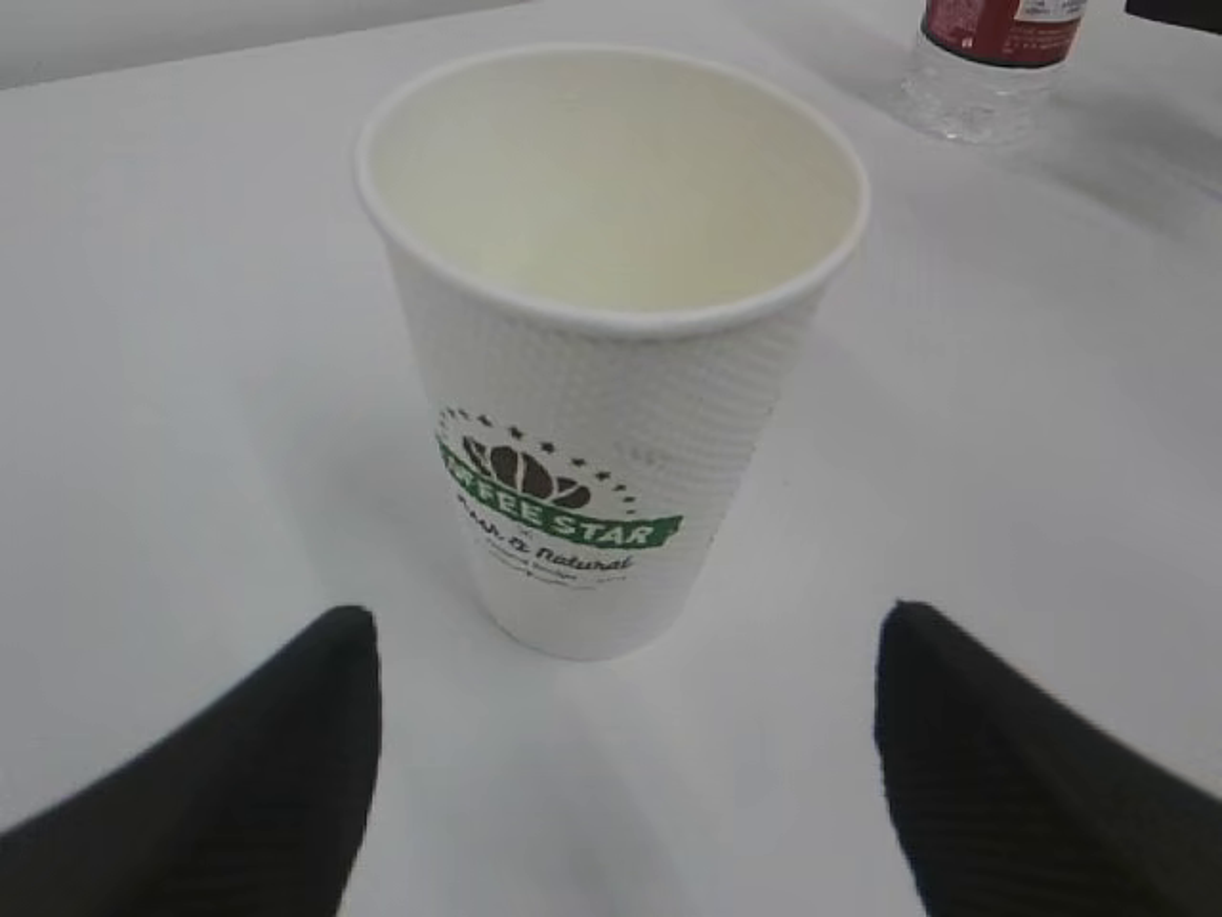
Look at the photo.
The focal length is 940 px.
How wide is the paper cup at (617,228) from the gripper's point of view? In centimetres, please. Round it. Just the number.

7

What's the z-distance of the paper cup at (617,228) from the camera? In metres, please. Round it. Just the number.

0.21

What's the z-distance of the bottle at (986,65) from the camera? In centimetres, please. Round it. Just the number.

39

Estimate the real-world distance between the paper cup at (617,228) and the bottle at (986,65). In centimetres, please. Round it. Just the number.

26

